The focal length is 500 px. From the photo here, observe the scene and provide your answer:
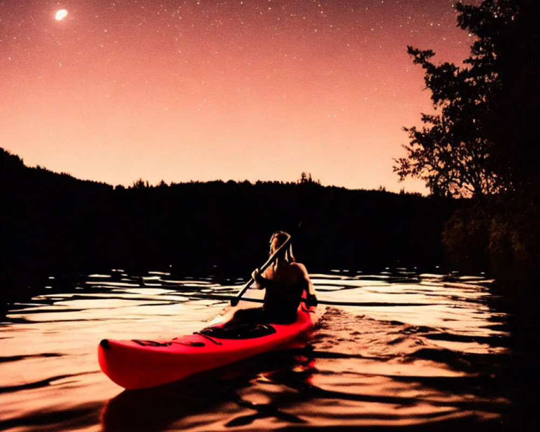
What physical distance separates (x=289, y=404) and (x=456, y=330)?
4.22 m

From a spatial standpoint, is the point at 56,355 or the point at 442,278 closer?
the point at 56,355

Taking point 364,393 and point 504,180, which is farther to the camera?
point 504,180

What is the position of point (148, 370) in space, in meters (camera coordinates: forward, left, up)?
(4.54, 1.09, -1.39)

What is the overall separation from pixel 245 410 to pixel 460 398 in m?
1.88

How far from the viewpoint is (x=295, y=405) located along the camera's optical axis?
165 inches

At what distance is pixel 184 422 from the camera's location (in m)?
3.81

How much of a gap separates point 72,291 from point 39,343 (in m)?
5.84

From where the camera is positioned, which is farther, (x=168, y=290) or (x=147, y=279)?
(x=147, y=279)

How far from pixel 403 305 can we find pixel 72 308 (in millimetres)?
6483

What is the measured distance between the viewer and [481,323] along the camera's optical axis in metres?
8.17

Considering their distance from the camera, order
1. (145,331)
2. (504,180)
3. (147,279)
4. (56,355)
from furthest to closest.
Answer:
(504,180)
(147,279)
(145,331)
(56,355)

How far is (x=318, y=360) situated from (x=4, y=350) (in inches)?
149

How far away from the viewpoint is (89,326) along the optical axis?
7.69 m

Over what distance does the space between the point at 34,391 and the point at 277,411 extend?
2244mm

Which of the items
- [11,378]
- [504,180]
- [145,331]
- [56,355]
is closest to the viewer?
[11,378]

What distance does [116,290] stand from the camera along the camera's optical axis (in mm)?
12484

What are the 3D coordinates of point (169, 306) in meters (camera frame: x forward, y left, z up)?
(9.91, 1.97, -1.79)

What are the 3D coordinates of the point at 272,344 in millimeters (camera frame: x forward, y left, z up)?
(6184, -36, -1572)

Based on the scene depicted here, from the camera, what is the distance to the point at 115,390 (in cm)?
461

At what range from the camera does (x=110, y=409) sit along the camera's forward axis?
414 centimetres

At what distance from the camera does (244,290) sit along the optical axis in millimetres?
7840

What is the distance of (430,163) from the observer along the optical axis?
2753 cm
